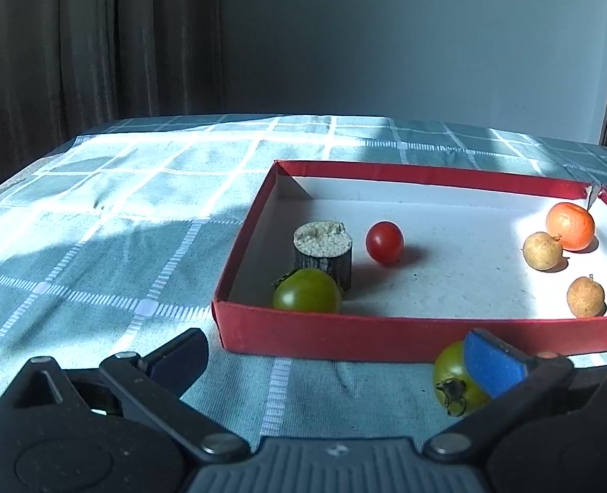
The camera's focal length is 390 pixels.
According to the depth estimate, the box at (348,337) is 17.5 centimetres from the camera.
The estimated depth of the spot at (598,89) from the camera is 80.8 centimetres.
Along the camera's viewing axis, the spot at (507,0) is 81.9 centimetres out.
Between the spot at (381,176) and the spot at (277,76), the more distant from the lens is the spot at (277,76).
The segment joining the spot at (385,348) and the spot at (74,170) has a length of 43.5 centimetres.
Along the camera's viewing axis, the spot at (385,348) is 17.8 centimetres out.
